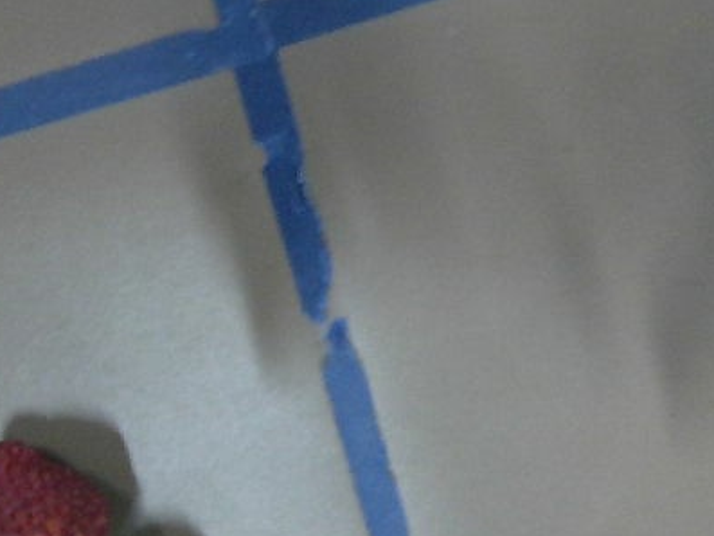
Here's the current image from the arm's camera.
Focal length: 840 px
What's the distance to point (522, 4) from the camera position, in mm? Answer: Approximately 170 millimetres.
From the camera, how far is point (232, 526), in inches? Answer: Its depth is about 8.0 inches.
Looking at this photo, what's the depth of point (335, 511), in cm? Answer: Depth: 20.1 centimetres.
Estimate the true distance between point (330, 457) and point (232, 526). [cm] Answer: About 3.1 centimetres.
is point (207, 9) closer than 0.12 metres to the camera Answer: No
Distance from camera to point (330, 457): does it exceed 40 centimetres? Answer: No
